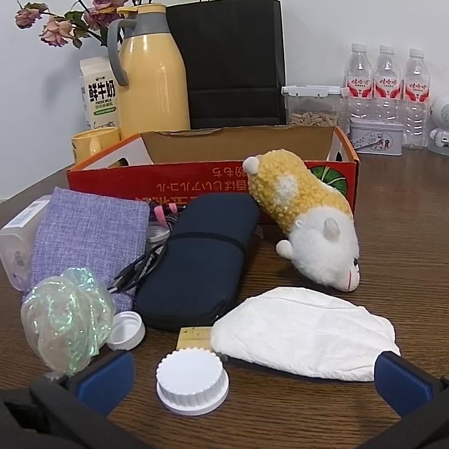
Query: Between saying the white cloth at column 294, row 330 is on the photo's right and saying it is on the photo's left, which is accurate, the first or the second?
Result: the first
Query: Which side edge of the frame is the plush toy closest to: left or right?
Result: right
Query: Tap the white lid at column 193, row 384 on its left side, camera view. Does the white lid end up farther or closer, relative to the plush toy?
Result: closer
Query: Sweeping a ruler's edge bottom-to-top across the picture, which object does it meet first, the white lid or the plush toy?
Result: the white lid
